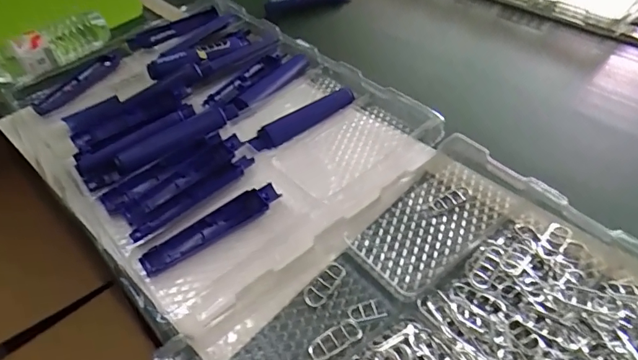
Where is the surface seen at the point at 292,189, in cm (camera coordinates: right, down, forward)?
(-3.3, 1.1, 55.2)

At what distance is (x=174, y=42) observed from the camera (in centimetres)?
82.9

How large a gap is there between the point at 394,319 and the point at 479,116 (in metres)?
0.709

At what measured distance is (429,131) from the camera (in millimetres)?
599

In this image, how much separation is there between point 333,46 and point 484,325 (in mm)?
731

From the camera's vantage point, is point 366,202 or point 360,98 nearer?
point 366,202

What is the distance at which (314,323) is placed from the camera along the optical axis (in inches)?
17.44

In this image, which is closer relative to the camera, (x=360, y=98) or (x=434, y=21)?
(x=360, y=98)

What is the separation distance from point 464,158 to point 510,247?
5.73 inches

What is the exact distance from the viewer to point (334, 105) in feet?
2.172

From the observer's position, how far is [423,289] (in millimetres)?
456

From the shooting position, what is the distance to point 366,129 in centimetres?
63.2

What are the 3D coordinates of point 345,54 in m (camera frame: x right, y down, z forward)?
(0.061, -0.280, 1.020)

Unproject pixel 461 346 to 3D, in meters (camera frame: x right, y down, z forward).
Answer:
(0.123, 0.144, 0.394)

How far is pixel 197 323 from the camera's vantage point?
0.433 m

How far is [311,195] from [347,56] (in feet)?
1.871

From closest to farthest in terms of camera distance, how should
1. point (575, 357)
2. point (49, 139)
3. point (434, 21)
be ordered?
point (575, 357) < point (49, 139) < point (434, 21)

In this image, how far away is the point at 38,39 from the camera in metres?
0.760

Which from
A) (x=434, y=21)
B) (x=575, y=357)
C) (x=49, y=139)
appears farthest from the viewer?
(x=434, y=21)

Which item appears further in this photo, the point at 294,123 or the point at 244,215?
the point at 294,123

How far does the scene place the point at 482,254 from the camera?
0.470 m

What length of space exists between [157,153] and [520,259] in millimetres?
454

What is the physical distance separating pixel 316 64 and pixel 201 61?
181 millimetres
